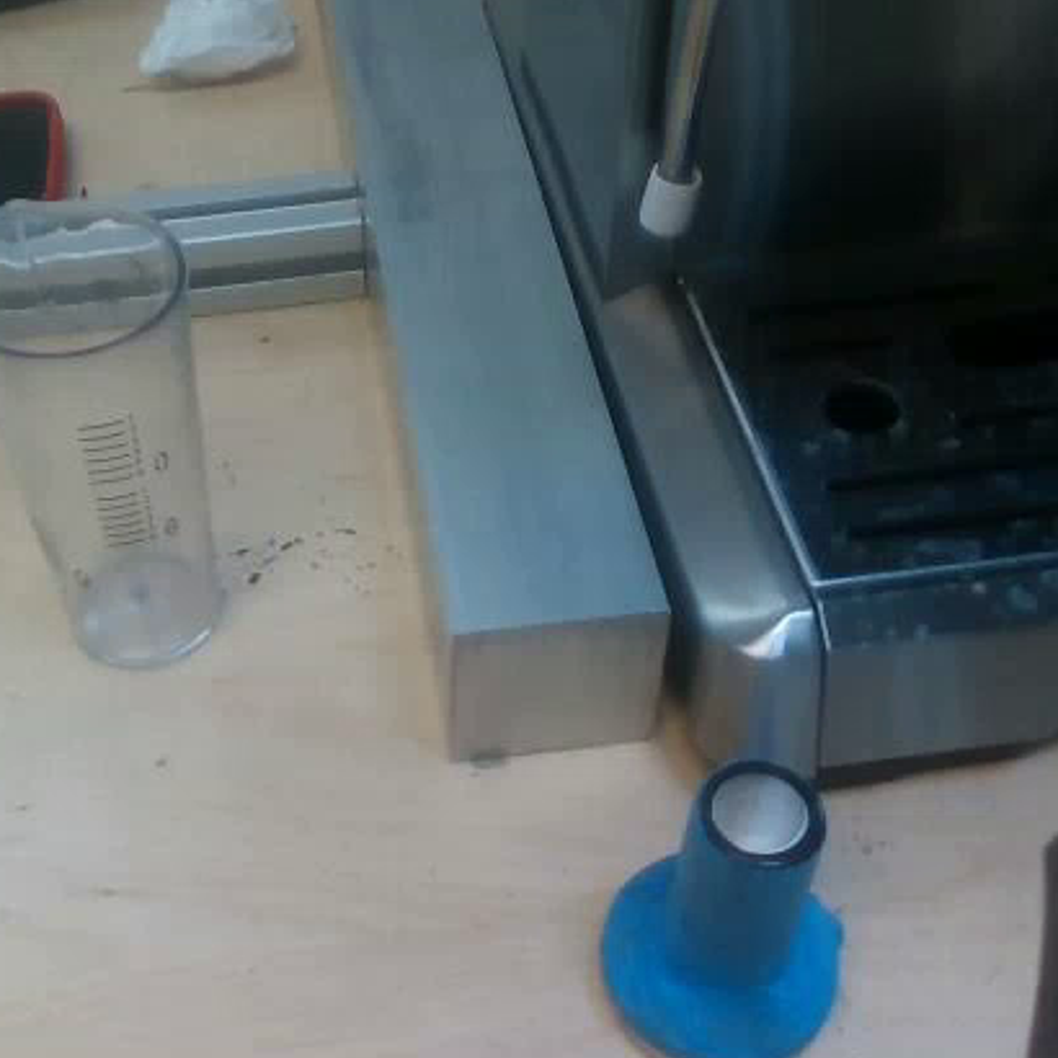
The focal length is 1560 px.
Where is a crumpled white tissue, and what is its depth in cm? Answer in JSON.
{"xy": [212, 27], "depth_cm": 58.0}
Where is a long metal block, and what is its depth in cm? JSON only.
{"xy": [478, 341], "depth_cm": 41.4}
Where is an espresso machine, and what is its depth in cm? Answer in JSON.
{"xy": [917, 445], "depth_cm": 37.4}
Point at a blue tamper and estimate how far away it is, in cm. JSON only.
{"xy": [728, 922], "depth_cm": 30.5}
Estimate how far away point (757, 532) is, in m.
0.36
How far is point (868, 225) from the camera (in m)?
0.42
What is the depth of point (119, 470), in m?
0.35
